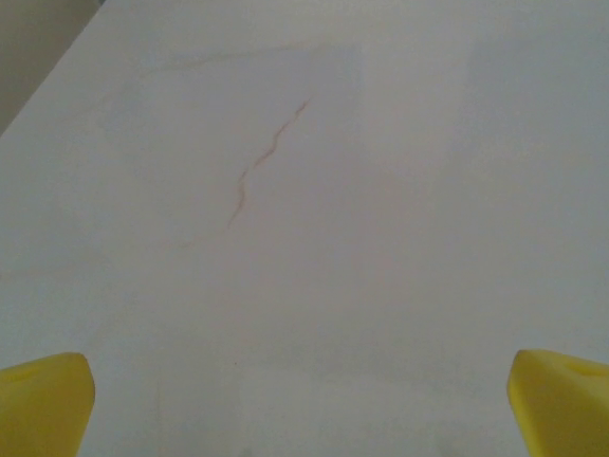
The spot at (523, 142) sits 212 millimetres from the camera.
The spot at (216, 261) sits 194 millimetres from the camera.
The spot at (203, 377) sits 165 millimetres from the camera.
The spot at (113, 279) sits 196 millimetres from the camera.
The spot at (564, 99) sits 225 millimetres from the camera.
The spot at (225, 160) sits 232 millimetres from the camera.
